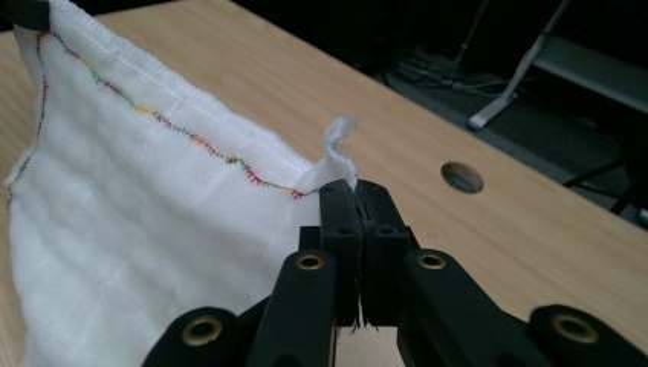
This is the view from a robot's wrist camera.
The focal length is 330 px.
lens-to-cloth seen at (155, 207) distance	17.0 centimetres
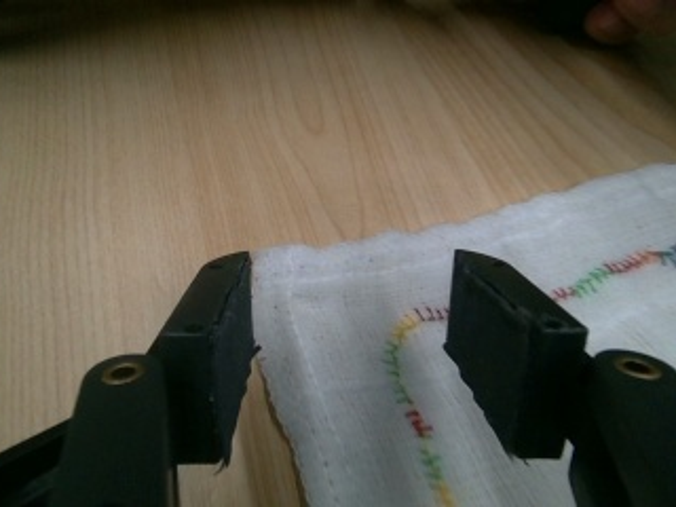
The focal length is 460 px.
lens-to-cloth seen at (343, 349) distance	12.1 centimetres
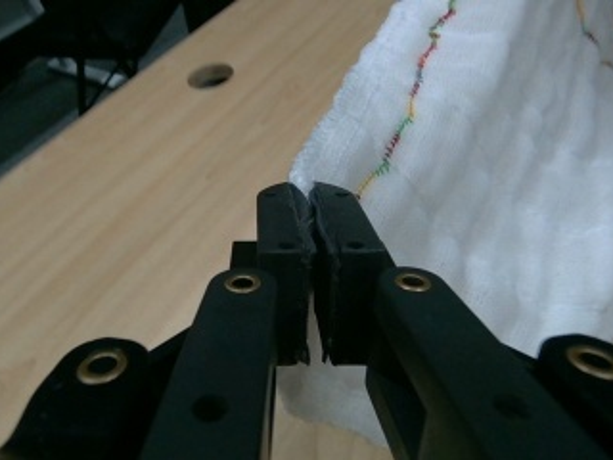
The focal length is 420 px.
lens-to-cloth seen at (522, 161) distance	20.8 centimetres
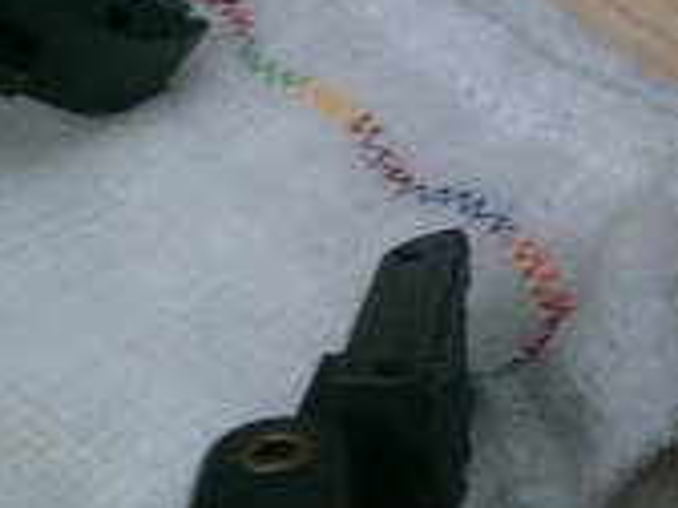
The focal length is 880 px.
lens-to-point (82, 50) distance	11.5 centimetres
